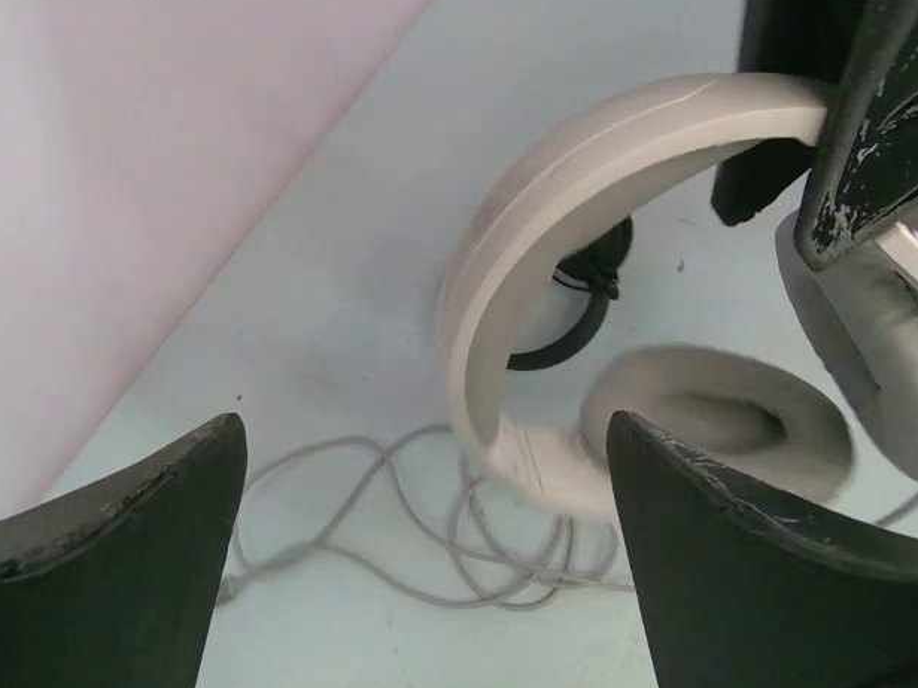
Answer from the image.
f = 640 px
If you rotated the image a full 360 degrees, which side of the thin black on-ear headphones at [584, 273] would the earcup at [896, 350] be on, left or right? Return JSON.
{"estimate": "right"}

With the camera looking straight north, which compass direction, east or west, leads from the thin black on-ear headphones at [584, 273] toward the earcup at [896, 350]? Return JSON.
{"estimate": "east"}

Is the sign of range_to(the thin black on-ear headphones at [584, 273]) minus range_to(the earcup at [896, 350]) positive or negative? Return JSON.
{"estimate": "positive"}

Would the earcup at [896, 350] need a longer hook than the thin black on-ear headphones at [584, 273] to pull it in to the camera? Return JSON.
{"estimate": "no"}

